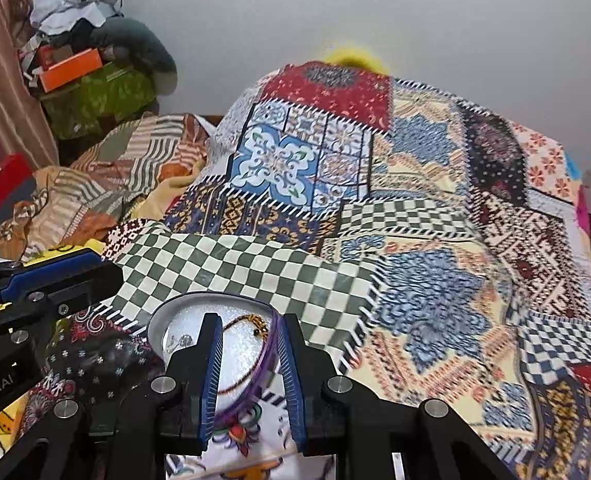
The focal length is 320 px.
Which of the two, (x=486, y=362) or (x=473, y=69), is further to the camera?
(x=473, y=69)

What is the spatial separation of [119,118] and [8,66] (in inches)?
28.21

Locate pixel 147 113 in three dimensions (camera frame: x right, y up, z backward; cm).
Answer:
(-73.5, 66.1, -142.0)

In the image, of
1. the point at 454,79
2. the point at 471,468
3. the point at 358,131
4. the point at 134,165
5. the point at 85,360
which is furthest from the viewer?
the point at 454,79

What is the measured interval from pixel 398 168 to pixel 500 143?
0.25 meters

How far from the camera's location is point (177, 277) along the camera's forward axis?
269 millimetres

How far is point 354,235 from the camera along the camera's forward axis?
362 millimetres

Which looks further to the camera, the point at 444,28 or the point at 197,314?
the point at 444,28

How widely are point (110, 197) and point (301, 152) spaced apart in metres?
0.49

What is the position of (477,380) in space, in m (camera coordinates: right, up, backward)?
(0.143, -0.104, -0.198)

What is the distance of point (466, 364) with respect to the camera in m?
0.21

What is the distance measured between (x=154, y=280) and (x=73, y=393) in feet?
0.43

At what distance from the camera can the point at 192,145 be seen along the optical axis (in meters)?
0.83

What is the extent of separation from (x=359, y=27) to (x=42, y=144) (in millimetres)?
1595

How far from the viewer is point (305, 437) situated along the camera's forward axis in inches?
2.62

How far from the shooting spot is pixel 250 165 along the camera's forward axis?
0.44 metres

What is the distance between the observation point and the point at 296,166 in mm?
477

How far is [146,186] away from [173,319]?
0.65 metres

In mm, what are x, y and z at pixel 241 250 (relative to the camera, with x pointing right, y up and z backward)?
(-49, -10, -287)

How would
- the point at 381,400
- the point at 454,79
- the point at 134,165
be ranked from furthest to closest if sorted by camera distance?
the point at 454,79
the point at 134,165
the point at 381,400

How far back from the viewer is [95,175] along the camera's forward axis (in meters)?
0.73

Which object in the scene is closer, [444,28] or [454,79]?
[444,28]

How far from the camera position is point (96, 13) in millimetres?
907
